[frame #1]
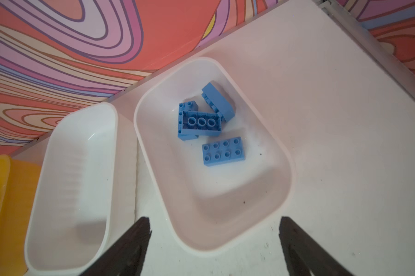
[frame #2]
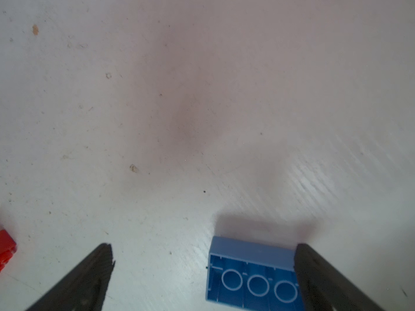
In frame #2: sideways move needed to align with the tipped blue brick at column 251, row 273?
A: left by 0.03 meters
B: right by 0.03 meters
B
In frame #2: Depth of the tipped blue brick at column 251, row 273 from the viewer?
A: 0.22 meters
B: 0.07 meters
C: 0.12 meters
C
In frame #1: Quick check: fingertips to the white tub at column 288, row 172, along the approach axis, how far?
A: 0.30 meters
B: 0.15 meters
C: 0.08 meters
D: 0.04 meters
C
